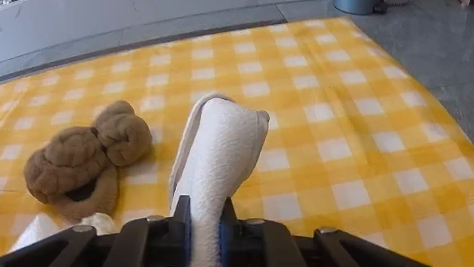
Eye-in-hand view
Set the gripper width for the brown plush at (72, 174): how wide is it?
7.9 centimetres
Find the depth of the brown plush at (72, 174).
29.1 centimetres
